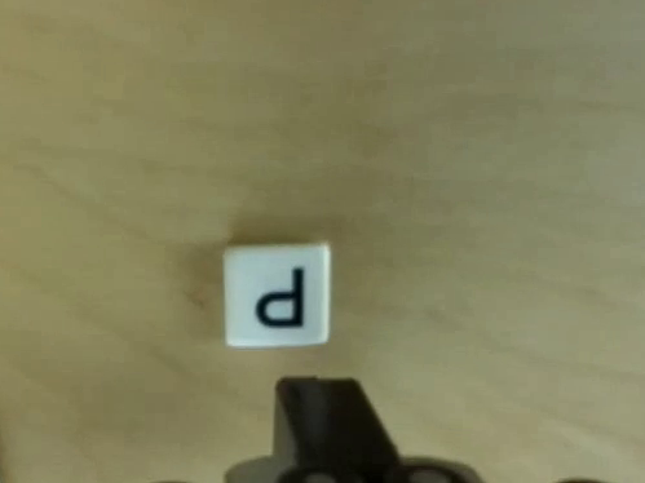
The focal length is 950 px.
i need the depth for the spot at (x=233, y=20)
In inches, please.
I'd say 6.4 in.
How far is the spot at (x=237, y=367) from the spot at (x=362, y=171)? In inches, please.
They're about 1.7 in apart.
What is the depth value of the spot at (x=119, y=216)? In inches, please.
The spot at (x=119, y=216) sits about 6.7 in away.
how far is the spot at (x=198, y=465) from the spot at (x=119, y=216) in real life
In inches, please.
2.1 in or so.
How far is the spot at (x=362, y=171) from me, looking through this camera? In inches, please.
Roughly 6.8 in from the viewpoint.
From this vantage point, how far off is the spot at (x=579, y=14)? In inches, please.
Roughly 6.7 in from the viewpoint.
Please tell me the depth of the spot at (x=172, y=26) as seen from the camera. In inches, please.
6.4 in or so.
please estimate depth for the spot at (x=198, y=465)
In inches, please.
Maybe 7.2 in.
